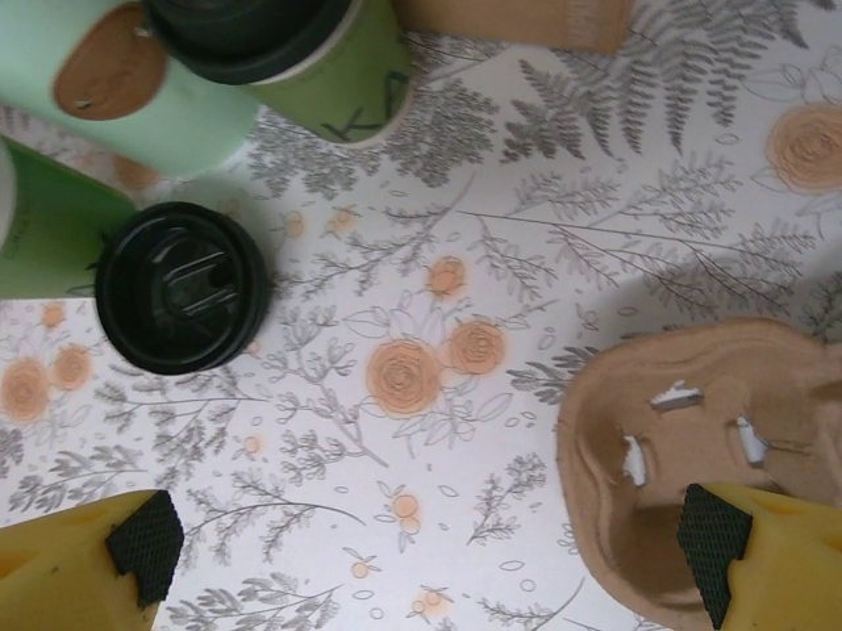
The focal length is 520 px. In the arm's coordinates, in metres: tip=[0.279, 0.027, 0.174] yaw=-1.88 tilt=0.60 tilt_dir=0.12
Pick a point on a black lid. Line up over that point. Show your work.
Black lid: at (182, 287)
Where the gripper would land: (520, 420)
Error right in the image ≈ -0.180 m
Error up in the image ≈ 0.073 m
Image right, in the arm's axes = (cos(yaw), sin(yaw)) = (cos(-1.88), sin(-1.88)) = (-0.304, -0.953)
Image up, in the arm's axes = (-sin(yaw), cos(yaw)) = (0.953, -0.304)
Move = error right · image right + error up · image up = -0.180 · (-0.304, -0.953) + 0.073 · (0.953, -0.304) = (0.124, 0.149) m
Target = tip + move = (0.279, 0.027) + (0.124, 0.149) = (0.403, 0.176) m
Length of the move = √(0.124² + 0.149²) = 0.194 m
Lined up to begin with (within 0.02 m)? 0.194 ≥ 0.02, so no
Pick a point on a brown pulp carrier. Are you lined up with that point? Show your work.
Brown pulp carrier: at (697, 447)
Where the gripper would land: (520, 420)
Error right in the image ≈ 0.078 m
Error up in the image ≈ -0.011 m
Image right, in the arm's axes = (cos(yaw), sin(yaw)) = (cos(-1.88), sin(-1.88)) = (-0.304, -0.953)
Image up, in the arm's axes = (-sin(yaw), cos(yaw)) = (0.953, -0.304)
Move = error right · image right + error up · image up = 0.078 · (-0.304, -0.953) + (-0.011) · (0.953, -0.304) = (-0.034, -0.071) m
Target = tip + move = (0.279, 0.027) + (-0.034, -0.071) = (0.245, -0.044) m
Length of the move = √((-0.034)² + (-0.071)²) = 0.079 m
Lined up (within 0.02 m)? 0.079 ≥ 0.02, so no
